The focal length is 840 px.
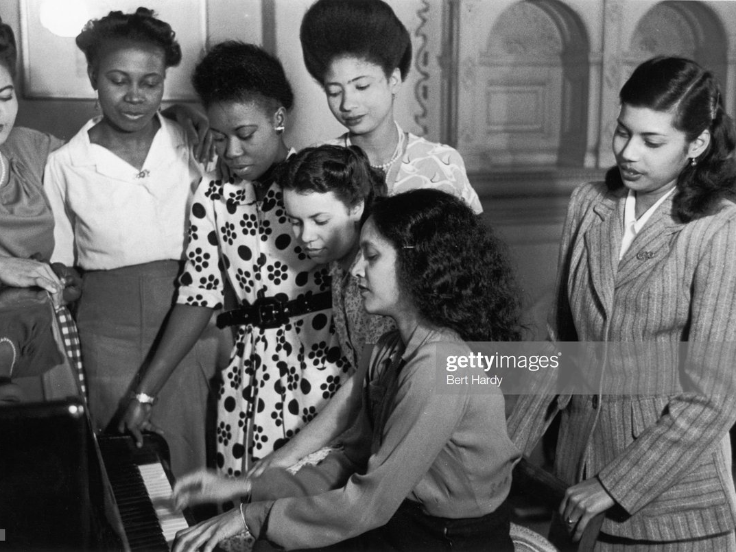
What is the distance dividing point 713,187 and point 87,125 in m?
1.10

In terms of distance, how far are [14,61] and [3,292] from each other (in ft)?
1.36

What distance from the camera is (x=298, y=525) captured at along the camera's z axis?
117cm

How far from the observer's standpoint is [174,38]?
155cm

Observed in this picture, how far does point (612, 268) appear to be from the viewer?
142 cm

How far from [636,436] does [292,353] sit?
0.64 metres

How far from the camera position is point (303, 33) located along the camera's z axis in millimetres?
1558

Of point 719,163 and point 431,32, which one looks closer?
point 719,163

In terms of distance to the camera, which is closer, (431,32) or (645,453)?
(645,453)

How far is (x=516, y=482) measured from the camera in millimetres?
1466

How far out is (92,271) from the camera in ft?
5.30

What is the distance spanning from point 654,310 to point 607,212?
190mm

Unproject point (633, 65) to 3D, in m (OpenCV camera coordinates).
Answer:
(0.55, -0.44, 1.74)

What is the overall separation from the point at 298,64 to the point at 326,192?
324 mm

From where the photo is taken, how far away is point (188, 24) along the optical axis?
5.14ft

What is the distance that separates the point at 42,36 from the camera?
151cm

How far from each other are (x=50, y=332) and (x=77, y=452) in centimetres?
28

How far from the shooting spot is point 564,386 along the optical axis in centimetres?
156

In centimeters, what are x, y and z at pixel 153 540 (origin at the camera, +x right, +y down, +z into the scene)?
(-31, 38, 119)

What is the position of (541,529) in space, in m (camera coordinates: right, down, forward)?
(0.38, 0.56, 1.85)
